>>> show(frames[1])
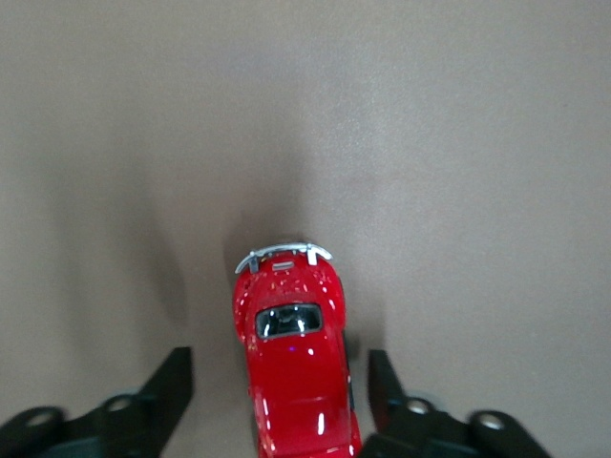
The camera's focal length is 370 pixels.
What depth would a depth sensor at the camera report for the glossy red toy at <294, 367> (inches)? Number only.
5.2

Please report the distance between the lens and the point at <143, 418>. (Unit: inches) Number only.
4.2

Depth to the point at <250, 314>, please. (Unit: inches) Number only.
5.5

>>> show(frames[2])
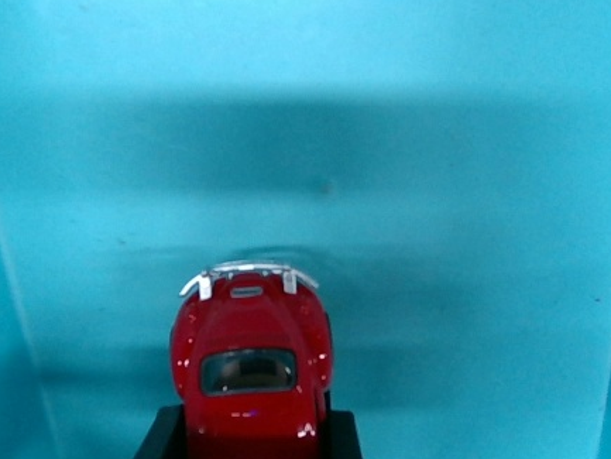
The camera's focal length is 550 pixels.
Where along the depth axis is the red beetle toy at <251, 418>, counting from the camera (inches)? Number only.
5.1

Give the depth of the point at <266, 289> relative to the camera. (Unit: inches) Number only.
5.9

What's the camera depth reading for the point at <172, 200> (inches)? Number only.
7.2

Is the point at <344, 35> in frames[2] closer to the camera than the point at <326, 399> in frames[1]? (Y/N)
N

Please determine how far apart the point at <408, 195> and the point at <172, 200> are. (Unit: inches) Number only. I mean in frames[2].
3.1

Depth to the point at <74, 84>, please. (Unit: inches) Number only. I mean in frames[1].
6.0

